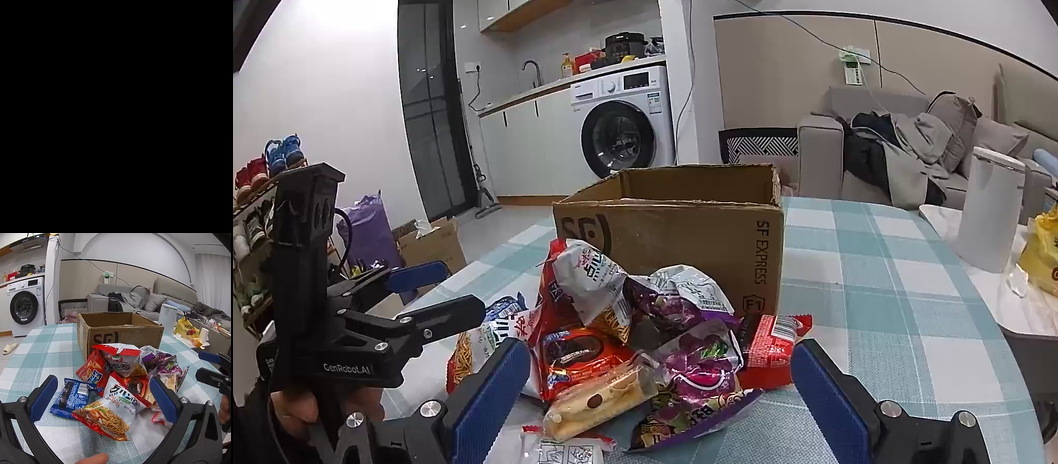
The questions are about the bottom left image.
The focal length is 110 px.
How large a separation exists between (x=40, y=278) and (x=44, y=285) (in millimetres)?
150

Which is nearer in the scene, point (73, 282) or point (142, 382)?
point (142, 382)

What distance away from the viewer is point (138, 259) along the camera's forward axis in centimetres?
210.2

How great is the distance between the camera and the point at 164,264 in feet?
7.61

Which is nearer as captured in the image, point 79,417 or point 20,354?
point 79,417

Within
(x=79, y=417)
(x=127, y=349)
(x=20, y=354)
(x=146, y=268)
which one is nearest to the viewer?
(x=79, y=417)

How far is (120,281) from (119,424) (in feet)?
8.90

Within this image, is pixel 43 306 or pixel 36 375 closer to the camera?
pixel 36 375

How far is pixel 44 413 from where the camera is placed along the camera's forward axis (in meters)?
0.17

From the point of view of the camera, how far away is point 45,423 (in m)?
0.15

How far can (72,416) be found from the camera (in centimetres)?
17.3

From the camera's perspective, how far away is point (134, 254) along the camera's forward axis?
6.627 ft

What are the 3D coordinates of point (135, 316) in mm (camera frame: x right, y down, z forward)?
(89, -141, 469)

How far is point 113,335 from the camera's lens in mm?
277

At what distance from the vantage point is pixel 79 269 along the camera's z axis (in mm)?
1872

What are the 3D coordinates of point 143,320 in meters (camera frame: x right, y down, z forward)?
(0.114, -0.111, 0.425)

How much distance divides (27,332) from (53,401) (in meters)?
2.01

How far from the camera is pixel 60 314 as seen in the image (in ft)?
7.15

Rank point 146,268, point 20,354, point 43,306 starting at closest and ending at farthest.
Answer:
point 20,354, point 43,306, point 146,268

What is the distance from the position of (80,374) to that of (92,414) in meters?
0.14

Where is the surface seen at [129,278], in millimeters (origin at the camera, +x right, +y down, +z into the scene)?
(389, -1689, 2284)

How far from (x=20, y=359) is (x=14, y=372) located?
0.07 m

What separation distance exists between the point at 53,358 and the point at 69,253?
8.615 feet
